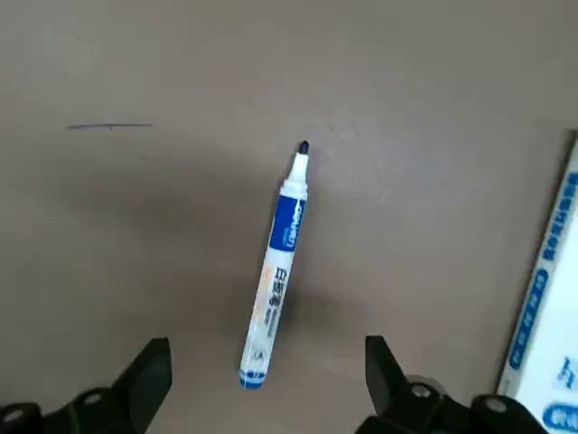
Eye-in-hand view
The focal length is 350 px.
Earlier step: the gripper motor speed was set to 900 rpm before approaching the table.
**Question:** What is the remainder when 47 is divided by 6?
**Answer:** The remainder is 5.

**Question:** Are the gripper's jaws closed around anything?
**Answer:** No, they are open and empty.

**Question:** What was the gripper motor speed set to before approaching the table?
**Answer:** 900 rpm

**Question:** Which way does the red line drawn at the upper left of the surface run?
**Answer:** The line runs roughly horizontally, but it is dark blue or purple rather than red.

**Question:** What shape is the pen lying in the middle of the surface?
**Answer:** It is a long, thin cylinder that narrows towards its tip.

